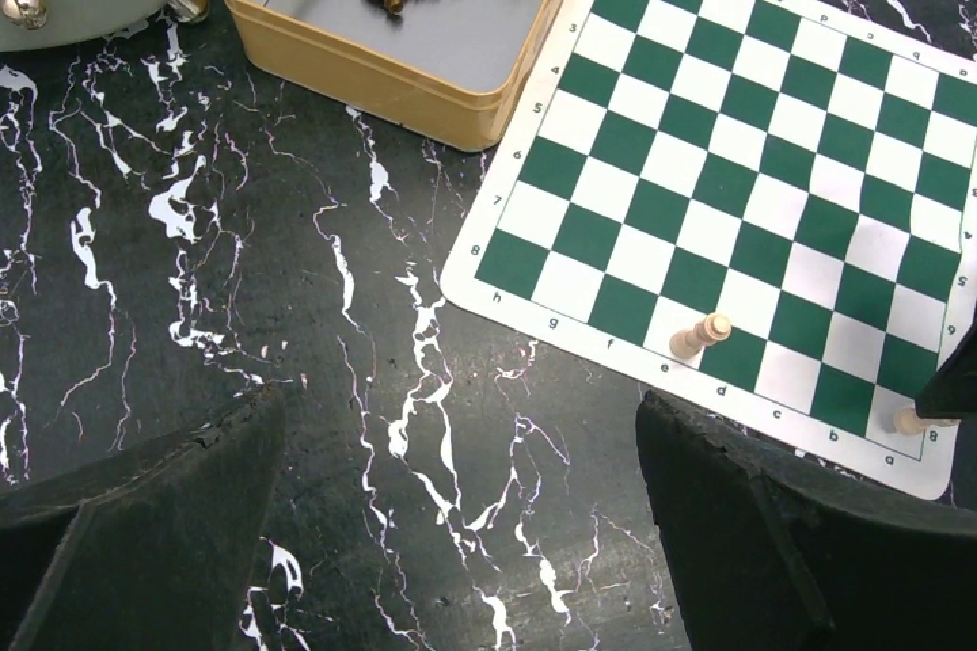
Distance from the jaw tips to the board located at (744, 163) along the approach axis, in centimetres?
26.0 cm
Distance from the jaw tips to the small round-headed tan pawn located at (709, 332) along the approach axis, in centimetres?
12.1 cm
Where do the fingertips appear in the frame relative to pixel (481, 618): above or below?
Above
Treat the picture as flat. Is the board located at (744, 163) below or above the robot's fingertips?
Above
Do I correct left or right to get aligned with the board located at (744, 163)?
Right
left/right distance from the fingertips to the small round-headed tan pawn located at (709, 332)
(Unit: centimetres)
Right by 13.3 cm
